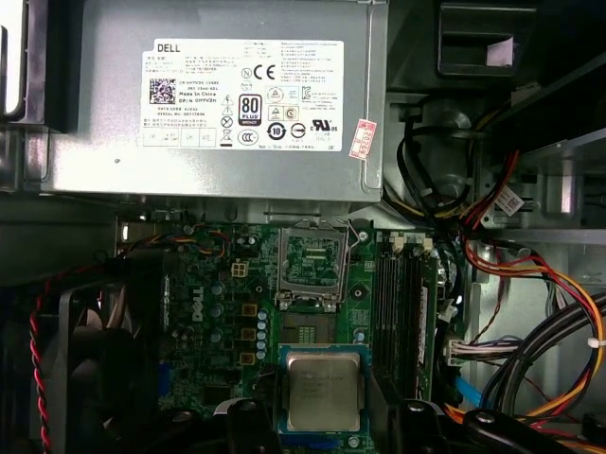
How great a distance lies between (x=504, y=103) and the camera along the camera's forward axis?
0.900 ft

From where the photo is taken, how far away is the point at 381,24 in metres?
0.14

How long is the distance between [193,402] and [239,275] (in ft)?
0.35

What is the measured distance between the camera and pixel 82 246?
205mm

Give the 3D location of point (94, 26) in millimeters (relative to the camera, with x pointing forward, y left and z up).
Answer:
(143, 81, 79)

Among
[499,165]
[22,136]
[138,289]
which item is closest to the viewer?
[22,136]

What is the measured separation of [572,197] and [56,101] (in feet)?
1.11

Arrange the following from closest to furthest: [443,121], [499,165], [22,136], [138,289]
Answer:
[22,136], [138,289], [499,165], [443,121]

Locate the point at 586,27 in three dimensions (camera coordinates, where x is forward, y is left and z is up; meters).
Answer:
(0.164, -0.126, 0.090)

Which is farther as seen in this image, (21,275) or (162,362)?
(162,362)

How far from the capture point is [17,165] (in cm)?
13.8

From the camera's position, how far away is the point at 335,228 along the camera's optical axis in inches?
11.28

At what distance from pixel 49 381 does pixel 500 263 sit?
0.921 ft

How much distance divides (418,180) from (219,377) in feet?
0.71

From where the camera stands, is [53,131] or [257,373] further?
[257,373]

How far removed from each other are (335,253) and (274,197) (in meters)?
0.15

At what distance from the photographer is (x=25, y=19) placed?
0.13 m

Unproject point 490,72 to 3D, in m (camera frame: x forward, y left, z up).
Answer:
(0.144, -0.073, 0.062)

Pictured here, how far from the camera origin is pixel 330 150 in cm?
14.3

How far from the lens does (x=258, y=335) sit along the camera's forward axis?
278 mm

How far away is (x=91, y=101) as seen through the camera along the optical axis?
143 mm

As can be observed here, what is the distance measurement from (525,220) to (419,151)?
97 millimetres

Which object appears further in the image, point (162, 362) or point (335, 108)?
point (162, 362)
